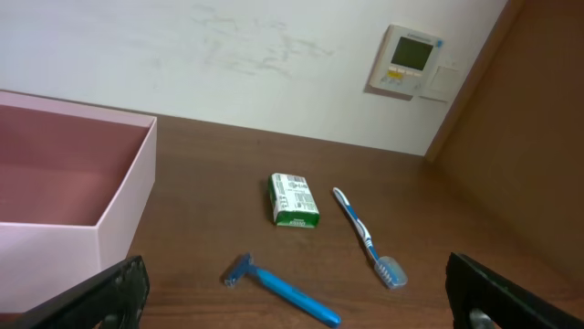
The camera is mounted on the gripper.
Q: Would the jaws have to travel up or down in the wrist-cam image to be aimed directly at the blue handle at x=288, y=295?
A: Down.
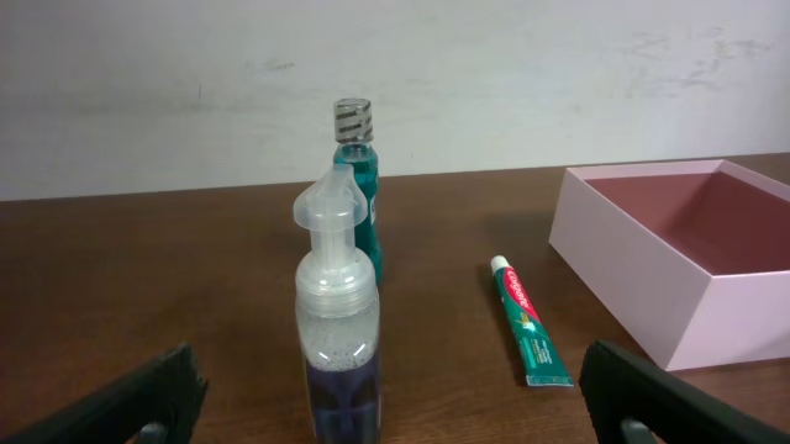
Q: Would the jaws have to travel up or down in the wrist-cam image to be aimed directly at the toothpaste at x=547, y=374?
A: Down.
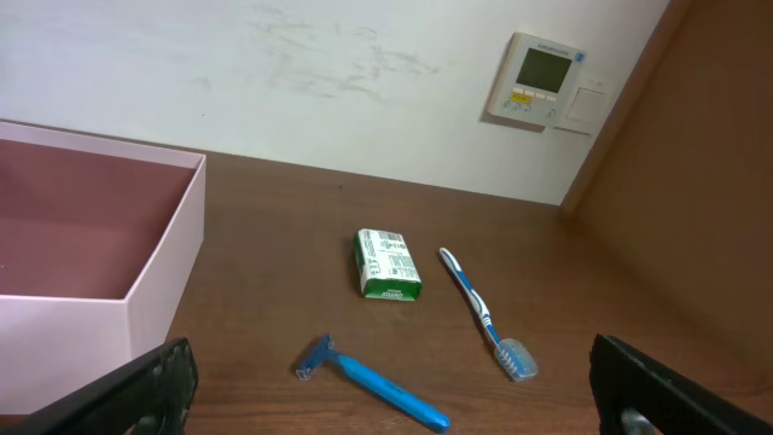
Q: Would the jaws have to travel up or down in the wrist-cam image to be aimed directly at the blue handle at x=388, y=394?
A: Down.
